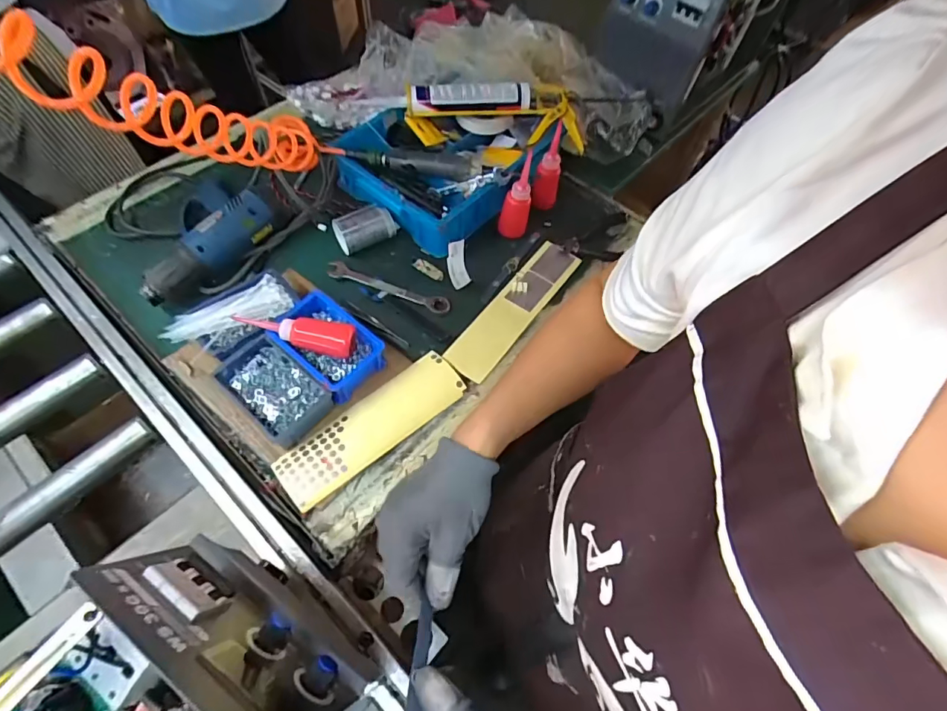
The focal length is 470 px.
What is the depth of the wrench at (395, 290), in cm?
75.7
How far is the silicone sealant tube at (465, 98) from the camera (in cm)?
84.3
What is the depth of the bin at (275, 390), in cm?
63.4
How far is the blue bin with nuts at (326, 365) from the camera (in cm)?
67.1
